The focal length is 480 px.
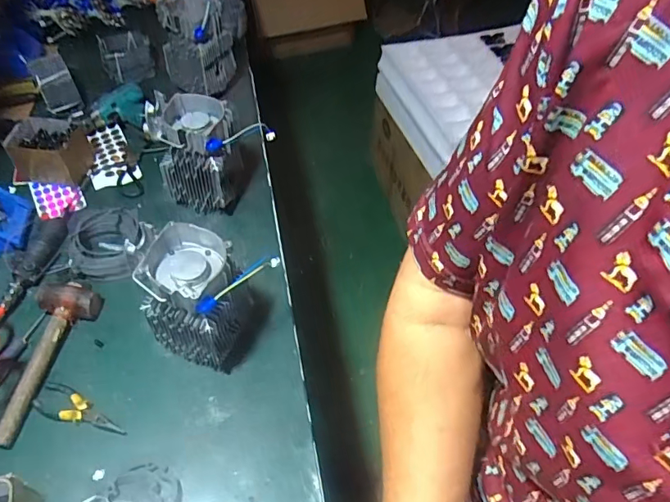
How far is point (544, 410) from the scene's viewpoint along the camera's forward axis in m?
0.263

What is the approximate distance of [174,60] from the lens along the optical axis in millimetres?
1113

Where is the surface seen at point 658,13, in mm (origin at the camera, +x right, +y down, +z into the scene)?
(111, -82, 193)

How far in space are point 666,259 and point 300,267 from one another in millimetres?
1993

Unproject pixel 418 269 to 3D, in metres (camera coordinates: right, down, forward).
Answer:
(0.061, 0.015, 0.377)

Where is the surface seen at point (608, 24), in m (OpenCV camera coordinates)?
(0.103, -0.086, 0.209)

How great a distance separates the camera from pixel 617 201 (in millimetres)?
209

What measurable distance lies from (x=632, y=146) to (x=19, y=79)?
52.91 inches

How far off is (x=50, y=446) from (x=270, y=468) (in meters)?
0.322

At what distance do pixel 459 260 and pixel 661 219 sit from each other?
14.8 centimetres

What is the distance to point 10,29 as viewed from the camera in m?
1.174

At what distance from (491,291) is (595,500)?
0.410 feet

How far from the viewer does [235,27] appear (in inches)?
56.63

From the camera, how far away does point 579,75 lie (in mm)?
221

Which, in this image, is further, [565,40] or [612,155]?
[565,40]

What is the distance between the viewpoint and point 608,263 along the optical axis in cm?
21.6

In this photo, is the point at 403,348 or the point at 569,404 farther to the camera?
the point at 403,348

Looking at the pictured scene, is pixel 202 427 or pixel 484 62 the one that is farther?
pixel 484 62

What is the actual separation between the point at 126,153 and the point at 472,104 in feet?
3.213

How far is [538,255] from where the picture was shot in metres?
0.244

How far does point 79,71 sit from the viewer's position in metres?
1.184

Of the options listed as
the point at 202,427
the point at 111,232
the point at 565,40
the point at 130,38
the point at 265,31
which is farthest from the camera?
the point at 265,31

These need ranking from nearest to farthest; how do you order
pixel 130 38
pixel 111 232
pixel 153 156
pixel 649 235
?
pixel 649 235 → pixel 111 232 → pixel 153 156 → pixel 130 38
